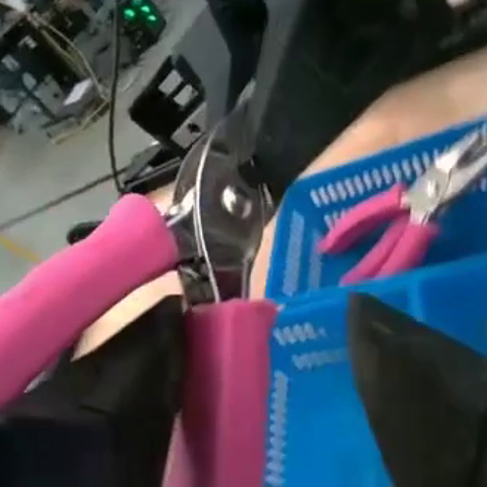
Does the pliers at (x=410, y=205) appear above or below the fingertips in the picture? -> above
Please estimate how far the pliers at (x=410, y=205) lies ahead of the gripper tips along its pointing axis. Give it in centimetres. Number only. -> 17.5
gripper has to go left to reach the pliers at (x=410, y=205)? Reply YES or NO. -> NO
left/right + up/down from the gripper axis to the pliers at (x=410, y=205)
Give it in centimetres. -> right 10.3, then down 3.0
